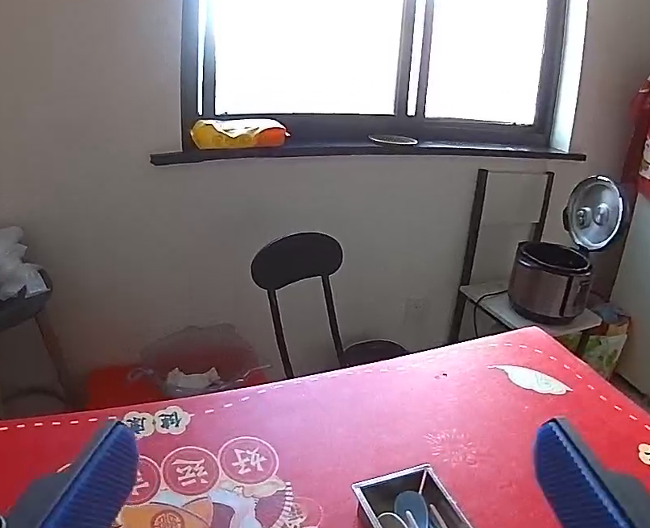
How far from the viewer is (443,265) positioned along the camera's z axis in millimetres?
1711

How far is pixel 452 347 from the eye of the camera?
2.743 ft

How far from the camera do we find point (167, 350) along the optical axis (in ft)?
4.46

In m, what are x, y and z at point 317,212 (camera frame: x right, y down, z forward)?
(-0.021, -0.149, 1.446)

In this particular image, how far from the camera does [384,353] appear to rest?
5.473 feet

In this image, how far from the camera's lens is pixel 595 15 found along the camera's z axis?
1.54 metres

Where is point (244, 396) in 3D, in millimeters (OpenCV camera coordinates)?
(-117, 190, 692)

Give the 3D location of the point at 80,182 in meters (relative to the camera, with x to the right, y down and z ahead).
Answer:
(-0.627, -0.216, 1.160)

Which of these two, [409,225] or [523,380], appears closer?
[523,380]

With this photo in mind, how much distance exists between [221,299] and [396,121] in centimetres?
79.4

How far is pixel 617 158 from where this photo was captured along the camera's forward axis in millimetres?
1868

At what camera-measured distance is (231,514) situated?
497mm

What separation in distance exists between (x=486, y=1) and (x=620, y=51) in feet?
2.14

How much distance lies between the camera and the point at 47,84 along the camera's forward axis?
104.0cm

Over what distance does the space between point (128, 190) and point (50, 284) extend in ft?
1.04

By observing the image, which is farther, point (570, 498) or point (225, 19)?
point (225, 19)

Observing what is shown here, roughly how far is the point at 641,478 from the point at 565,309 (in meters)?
1.01

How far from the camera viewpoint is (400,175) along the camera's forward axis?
4.935ft

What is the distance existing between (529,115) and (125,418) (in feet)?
5.95

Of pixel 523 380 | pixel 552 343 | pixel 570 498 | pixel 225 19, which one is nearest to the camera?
pixel 570 498

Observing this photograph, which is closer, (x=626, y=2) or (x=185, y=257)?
(x=185, y=257)

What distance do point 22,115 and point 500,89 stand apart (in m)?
1.59

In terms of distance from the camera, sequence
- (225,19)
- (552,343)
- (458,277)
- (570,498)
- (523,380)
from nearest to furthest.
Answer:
1. (570,498)
2. (523,380)
3. (552,343)
4. (225,19)
5. (458,277)
